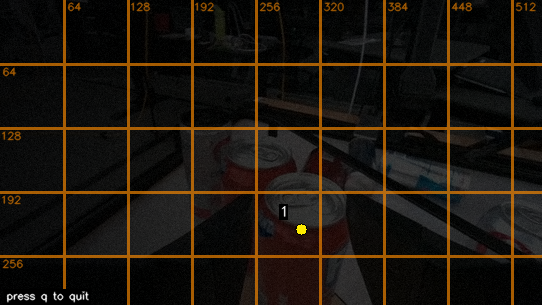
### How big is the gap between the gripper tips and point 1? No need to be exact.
Roughly 53 mm.

